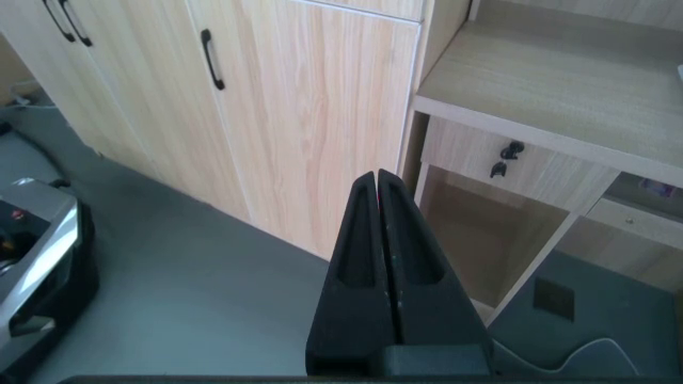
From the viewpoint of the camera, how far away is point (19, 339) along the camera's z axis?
819 millimetres

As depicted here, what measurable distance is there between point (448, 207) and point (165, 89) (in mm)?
866

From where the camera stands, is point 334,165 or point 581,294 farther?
point 581,294

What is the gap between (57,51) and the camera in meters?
0.921

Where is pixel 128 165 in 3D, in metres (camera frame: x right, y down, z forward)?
(-0.754, -0.115, 1.215)

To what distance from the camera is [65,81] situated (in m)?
1.008

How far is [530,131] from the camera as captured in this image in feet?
1.731

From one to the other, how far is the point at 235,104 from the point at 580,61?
679 millimetres

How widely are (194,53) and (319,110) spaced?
29.0 cm

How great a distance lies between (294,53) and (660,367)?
4.143ft

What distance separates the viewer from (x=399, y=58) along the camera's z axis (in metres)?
0.536

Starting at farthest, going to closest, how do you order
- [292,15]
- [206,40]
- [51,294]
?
1. [51,294]
2. [206,40]
3. [292,15]

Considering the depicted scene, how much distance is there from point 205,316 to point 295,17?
31.85 inches

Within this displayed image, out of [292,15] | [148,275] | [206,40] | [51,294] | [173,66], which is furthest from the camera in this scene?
[148,275]

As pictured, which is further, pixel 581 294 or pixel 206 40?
pixel 581 294

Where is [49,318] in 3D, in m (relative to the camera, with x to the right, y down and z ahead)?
(-0.740, 0.299, 0.872)

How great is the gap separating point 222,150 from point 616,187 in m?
0.826

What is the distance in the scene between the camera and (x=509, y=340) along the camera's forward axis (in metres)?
1.027

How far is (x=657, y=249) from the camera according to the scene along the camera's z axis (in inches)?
41.03

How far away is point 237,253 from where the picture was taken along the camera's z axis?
1.096 metres

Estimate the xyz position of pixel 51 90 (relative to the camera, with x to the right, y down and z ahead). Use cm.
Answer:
(-91.2, -33.9, 108.0)

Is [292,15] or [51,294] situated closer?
[292,15]

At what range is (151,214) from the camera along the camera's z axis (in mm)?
1177
